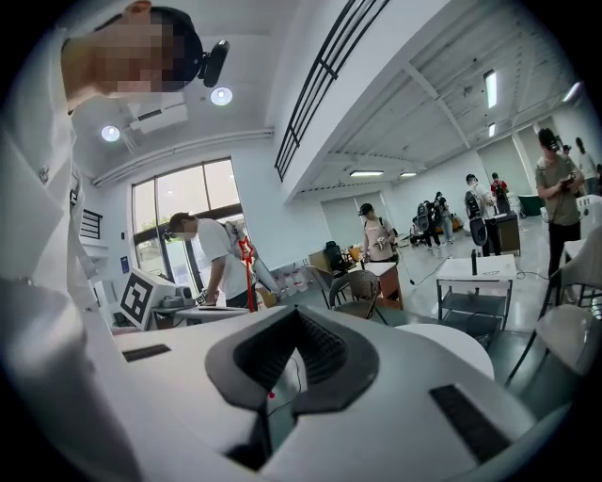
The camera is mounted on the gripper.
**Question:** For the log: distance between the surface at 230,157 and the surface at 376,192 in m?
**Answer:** 6.16

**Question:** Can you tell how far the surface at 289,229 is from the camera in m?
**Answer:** 4.24

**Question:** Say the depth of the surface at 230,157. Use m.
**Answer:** 4.14

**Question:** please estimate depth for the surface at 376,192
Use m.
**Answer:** 5.88

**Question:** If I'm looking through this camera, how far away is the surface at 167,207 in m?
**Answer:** 3.46

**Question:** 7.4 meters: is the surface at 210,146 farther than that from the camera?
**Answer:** No

